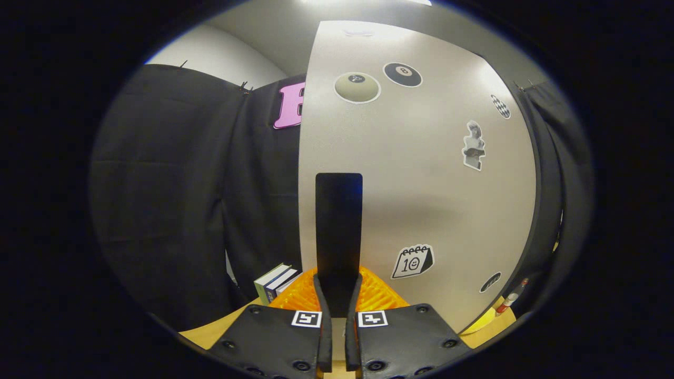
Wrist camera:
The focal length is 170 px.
From the viewpoint of this photo, the shoe cabinet door seen at [421, 173] is 14.5 cm away.
The estimated distance from the spot at pixel [430, 216] to the shoe cabinet door seen at [421, 173] is 4.7 cm.
The distance from the camera to the spot at pixel [287, 216] is 65.4 cm.
Between the spot at pixel [434, 296] and the spot at pixel [220, 201], the one that lies farther from the camera is the spot at pixel [220, 201].
The image puts the calendar page seen at [413, 261] at a depth of 15.0 cm.
Along the camera's viewing axis, the spot at pixel [430, 216] is 14.7 cm out.
The z-distance from the camera to the spot at pixel [307, 157] is 14.8 cm.
